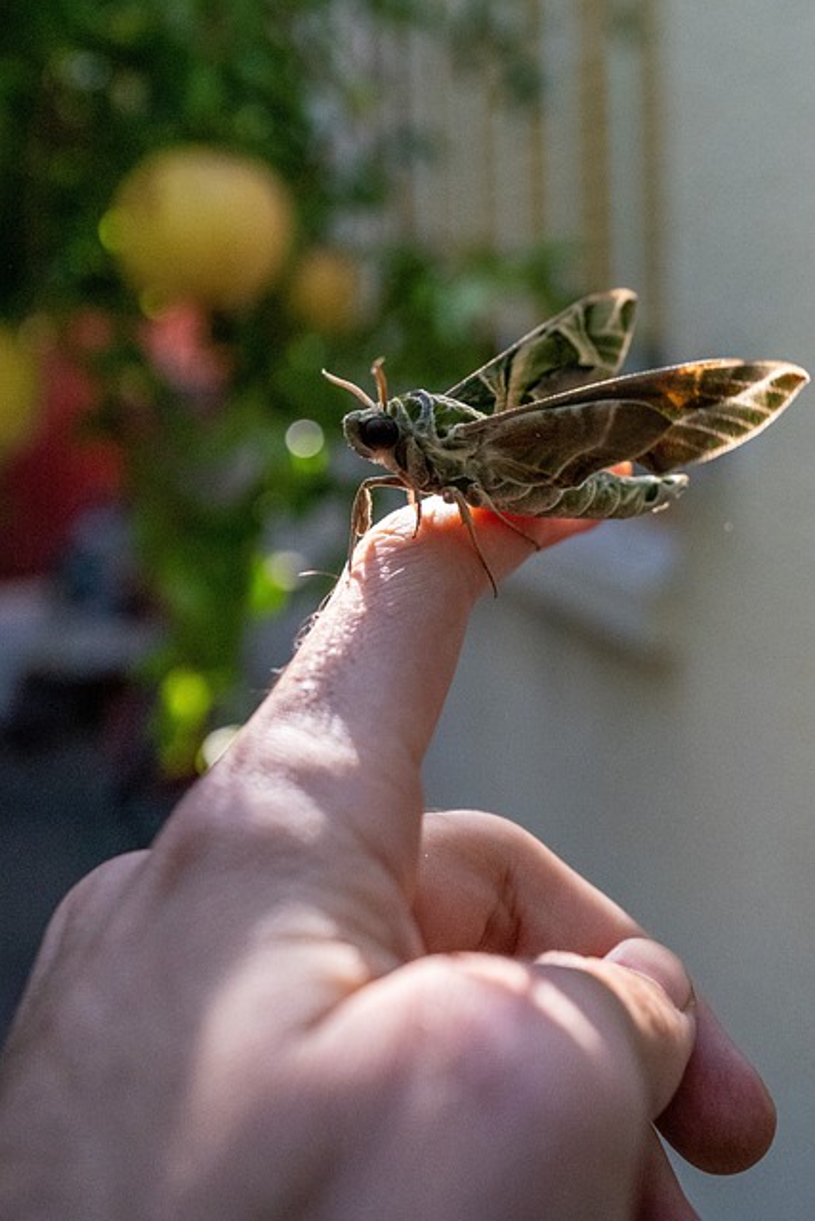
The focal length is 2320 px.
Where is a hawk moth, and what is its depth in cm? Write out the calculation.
Location: (564, 422)
Edge pixels: (357, 453), (804, 384)
Size in the image = sqrt((804 - 357)**2 + (453 - 384)**2) = 452 px
Actual size ~ 5.4 cm
Distance = focal length * actual size / size in the image = 2320 * 5.4 / 452 = 27.7 cm
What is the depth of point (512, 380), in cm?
30.2
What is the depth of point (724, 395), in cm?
27.0
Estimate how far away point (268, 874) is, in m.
0.22
